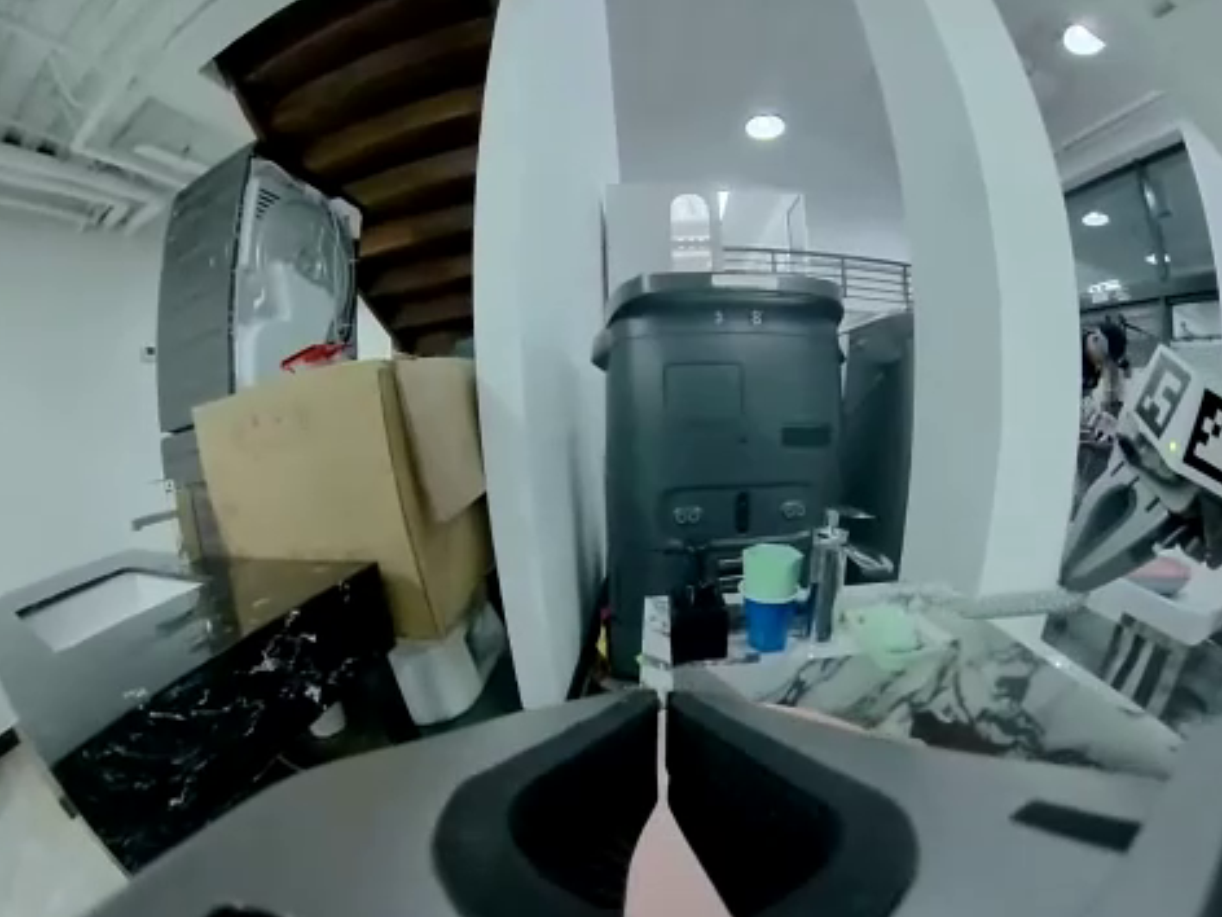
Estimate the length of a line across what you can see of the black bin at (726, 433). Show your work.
Real size ≈ 51.8 cm
Opposite edges: (607, 472), (840, 472)
Size in the image = 840 - 607 = 233 px
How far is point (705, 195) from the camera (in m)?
1.603
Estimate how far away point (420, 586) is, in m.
0.579
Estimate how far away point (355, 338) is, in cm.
118.5
